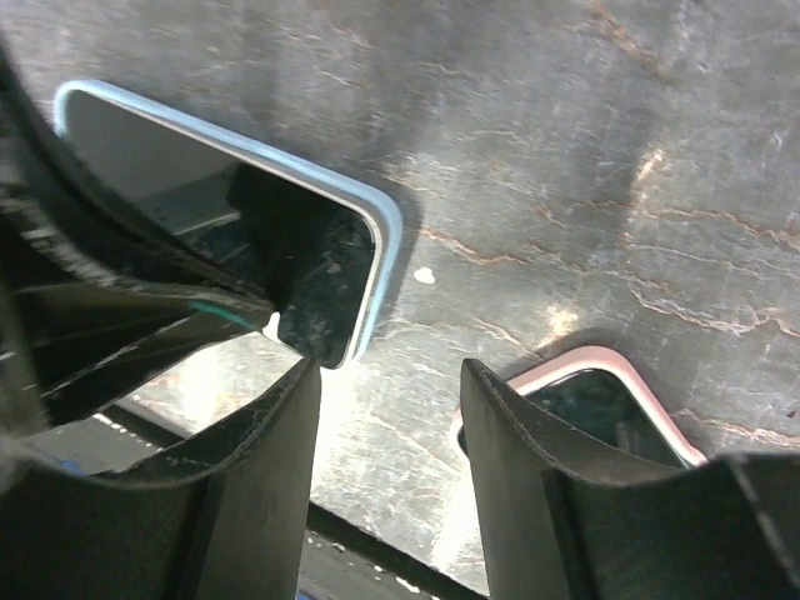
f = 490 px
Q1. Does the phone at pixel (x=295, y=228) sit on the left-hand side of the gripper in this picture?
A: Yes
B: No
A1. A

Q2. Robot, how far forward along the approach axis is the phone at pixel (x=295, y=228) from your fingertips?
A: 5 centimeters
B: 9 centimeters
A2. A

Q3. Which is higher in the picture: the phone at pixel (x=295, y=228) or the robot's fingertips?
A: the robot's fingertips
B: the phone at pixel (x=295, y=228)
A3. B

